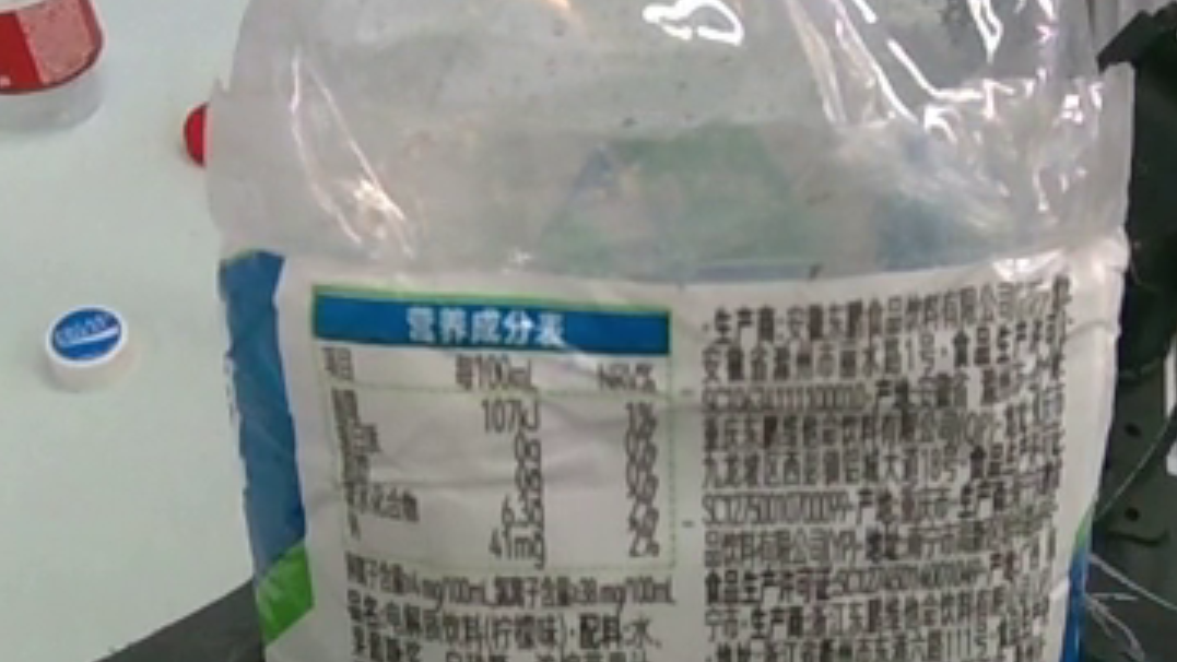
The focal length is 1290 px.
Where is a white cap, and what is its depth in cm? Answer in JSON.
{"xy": [90, 349], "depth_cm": 46.8}
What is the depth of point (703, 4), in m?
0.081
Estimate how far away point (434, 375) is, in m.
0.079
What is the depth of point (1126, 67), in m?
0.429
